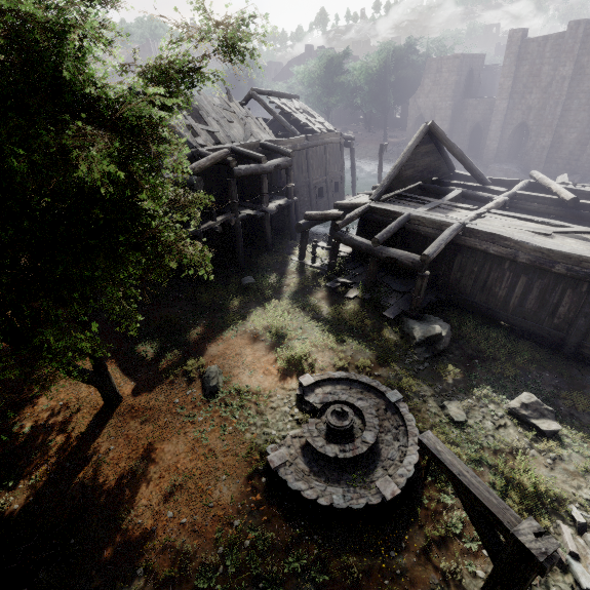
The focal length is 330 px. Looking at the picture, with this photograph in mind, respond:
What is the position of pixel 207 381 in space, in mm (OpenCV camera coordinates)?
(-2858, 2817, 10841)

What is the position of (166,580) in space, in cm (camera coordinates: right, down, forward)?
(-262, 582, 684)

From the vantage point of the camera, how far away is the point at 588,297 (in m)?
10.8

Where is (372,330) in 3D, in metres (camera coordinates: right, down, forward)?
(3.15, 1.44, 13.28)

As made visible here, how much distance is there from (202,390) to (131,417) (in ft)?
7.13

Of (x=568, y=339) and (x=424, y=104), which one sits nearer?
(x=568, y=339)

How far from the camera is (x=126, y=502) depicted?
8.10 metres

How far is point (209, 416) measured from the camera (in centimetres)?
1001

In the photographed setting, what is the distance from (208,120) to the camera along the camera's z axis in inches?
749

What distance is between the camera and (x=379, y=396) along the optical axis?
10.0 metres

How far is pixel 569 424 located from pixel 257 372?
954 cm

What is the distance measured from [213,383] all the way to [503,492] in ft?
27.4

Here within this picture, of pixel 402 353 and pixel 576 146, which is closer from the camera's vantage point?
pixel 402 353

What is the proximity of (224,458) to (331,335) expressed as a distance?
609 centimetres

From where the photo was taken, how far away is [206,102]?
66.0 feet

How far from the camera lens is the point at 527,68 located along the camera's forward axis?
1254 inches

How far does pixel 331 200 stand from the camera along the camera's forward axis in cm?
2735

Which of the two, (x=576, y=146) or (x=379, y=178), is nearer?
(x=379, y=178)

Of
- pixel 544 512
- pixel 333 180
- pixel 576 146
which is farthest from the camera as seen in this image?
pixel 576 146

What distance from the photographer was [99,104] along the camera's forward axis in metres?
4.42

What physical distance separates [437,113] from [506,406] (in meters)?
41.1

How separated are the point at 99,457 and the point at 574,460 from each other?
12.7 meters

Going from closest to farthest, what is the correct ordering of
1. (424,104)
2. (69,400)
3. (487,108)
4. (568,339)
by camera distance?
1. (69,400)
2. (568,339)
3. (487,108)
4. (424,104)
